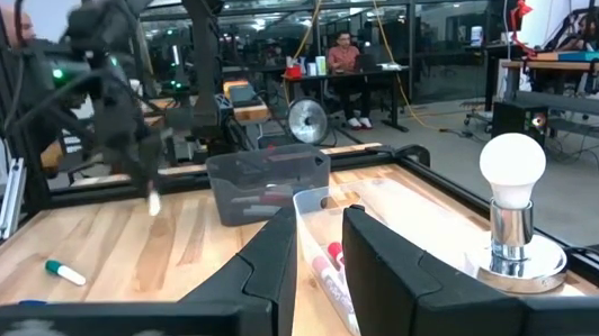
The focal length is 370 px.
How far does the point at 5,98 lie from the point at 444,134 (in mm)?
4009

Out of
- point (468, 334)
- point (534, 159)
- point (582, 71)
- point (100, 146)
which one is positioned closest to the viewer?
point (468, 334)

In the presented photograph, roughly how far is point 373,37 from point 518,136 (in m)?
4.03

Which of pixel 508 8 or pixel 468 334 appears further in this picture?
pixel 508 8

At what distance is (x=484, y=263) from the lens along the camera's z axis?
40.2 centimetres

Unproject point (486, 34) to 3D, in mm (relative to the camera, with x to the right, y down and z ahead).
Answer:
(2088, -1493, 4080)

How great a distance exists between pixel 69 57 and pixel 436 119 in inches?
181.71

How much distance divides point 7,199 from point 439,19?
4.57m

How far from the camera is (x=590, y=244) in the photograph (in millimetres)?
1980

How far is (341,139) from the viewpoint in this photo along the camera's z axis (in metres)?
3.70

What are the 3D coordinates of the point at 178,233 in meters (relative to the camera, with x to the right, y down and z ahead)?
(-0.187, 0.101, 0.563)

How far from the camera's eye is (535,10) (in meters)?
3.55

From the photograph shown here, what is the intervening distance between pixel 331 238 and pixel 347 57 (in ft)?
11.02

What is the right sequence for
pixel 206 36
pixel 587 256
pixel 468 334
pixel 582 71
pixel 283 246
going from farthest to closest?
pixel 582 71 > pixel 206 36 > pixel 587 256 > pixel 283 246 > pixel 468 334

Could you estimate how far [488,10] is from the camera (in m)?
4.21

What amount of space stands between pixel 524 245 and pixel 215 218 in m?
0.43

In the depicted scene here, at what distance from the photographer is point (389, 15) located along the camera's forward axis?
4.08 m

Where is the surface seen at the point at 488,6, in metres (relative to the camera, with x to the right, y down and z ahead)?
(2.173, -1.869, 4.213)

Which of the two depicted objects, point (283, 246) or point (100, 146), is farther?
point (100, 146)

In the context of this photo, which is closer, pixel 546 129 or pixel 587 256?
pixel 587 256

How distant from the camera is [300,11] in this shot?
3851mm

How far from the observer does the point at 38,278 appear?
0.46 metres

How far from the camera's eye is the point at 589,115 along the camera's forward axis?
9.925 feet
